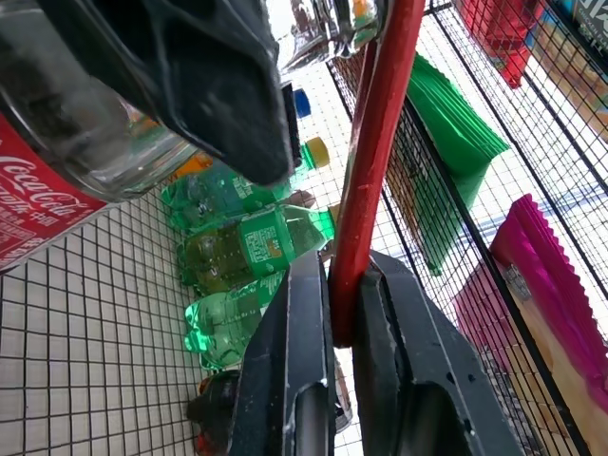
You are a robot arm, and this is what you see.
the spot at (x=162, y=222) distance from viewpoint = 36 cm
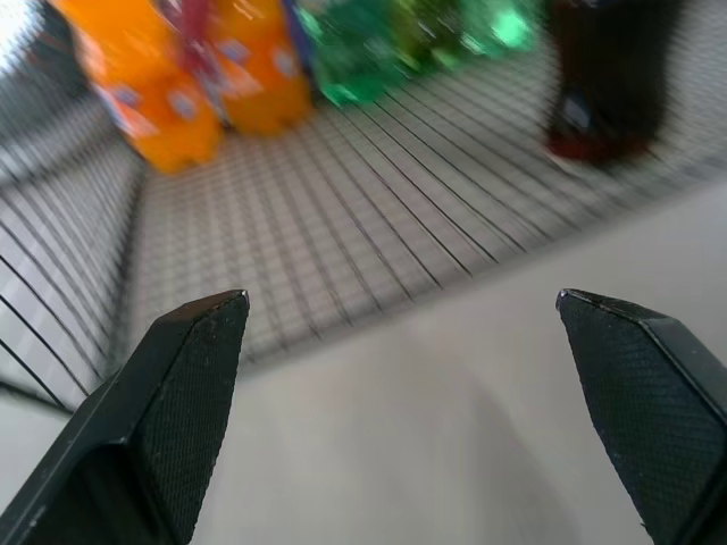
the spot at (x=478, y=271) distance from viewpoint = 19 cm
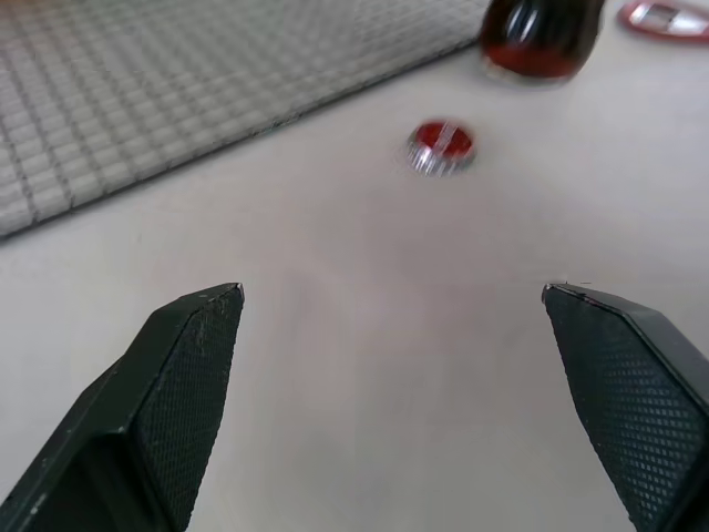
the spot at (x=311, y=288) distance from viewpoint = 14 cm
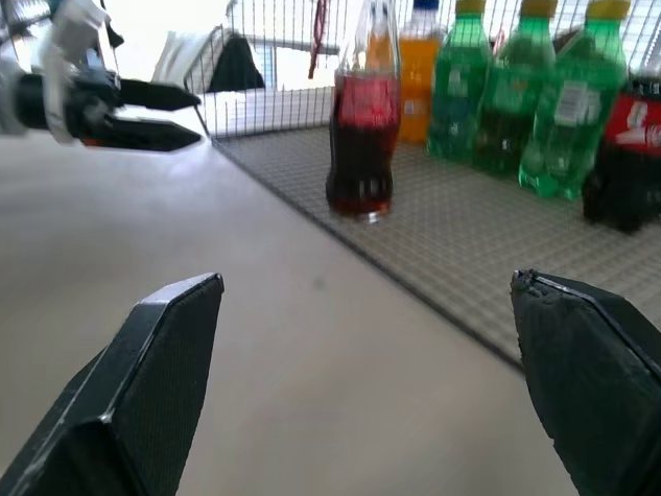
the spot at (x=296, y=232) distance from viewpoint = 31 cm
